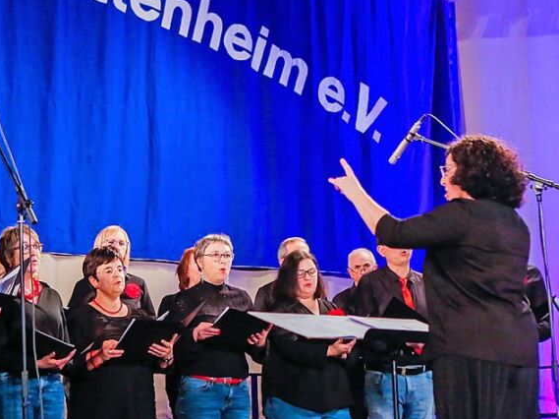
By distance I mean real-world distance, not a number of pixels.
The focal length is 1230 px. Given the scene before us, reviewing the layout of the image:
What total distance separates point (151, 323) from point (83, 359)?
40cm

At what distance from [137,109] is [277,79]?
1.16 meters

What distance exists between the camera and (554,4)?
8973 mm

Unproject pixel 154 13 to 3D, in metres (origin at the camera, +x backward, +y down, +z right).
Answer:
(-7.64, -1.22, -0.78)

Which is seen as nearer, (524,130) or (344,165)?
(344,165)

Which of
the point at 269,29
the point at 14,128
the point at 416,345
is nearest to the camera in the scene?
the point at 416,345

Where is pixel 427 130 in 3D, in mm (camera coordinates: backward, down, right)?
(-8788, -563, 1055)

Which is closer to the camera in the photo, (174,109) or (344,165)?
(344,165)

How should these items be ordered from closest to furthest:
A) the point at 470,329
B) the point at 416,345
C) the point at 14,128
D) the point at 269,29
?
the point at 470,329
the point at 416,345
the point at 14,128
the point at 269,29

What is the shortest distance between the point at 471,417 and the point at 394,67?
5.17 meters

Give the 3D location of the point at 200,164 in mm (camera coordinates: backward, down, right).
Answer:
(-7667, -279, -491)

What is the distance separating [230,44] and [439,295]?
4.30 metres

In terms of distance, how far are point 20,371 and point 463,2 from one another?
16.8ft

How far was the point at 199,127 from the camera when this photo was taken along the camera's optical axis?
7716 millimetres

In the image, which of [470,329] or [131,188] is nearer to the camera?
[470,329]

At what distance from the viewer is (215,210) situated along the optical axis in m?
7.67

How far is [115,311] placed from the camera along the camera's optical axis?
5.56 m

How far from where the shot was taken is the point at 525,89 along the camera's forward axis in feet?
29.4

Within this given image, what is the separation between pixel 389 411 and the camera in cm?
610

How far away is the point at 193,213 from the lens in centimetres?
755

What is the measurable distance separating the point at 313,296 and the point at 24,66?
88.6 inches

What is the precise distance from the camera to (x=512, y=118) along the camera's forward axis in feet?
29.4

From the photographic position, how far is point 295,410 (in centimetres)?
588
